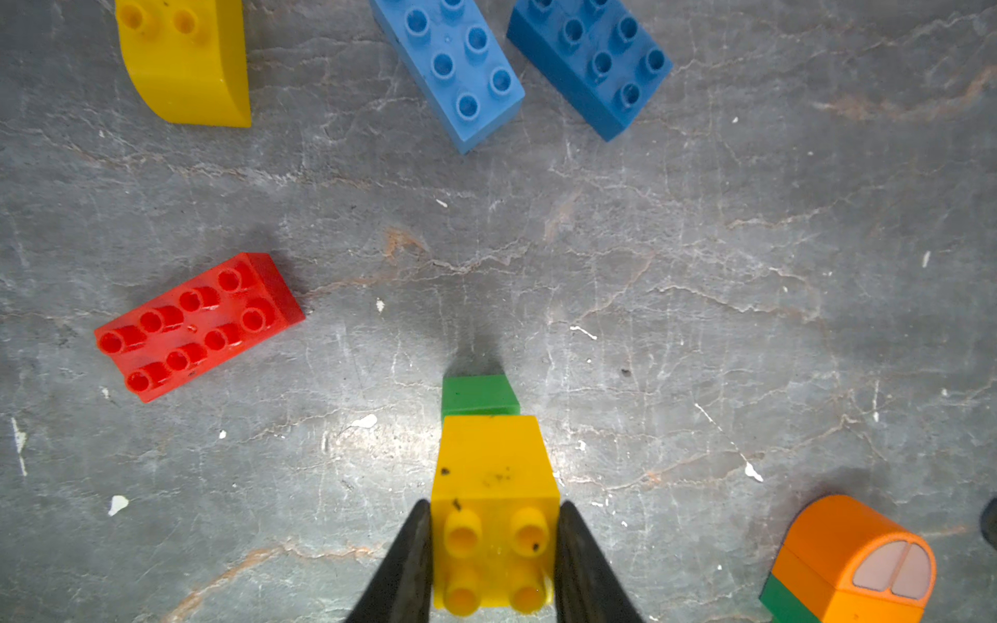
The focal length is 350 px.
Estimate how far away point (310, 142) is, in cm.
14.9
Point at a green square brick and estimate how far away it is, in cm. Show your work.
Pixel: (472, 394)
Edge pixels: (442, 398), (514, 394)
Apparent size = √((514 − 442)² + (398 − 394)²) = 72 px
Actual size ≈ 3.1 cm
Distance from the camera = focal length × actual size / apparent size = 350 × 3.1 / 72 = 15.1 cm
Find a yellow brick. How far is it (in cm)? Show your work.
Pixel: (496, 498)
Edge pixels: (432, 515), (557, 515)
Apparent size = 557 − 432 = 125 px
Actual size ≈ 3.0 cm
Distance from the camera = focal length × actual size / apparent size = 350 × 3.0 / 125 = 8.4 cm
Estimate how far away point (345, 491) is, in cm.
17.4
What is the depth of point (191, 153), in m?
0.144
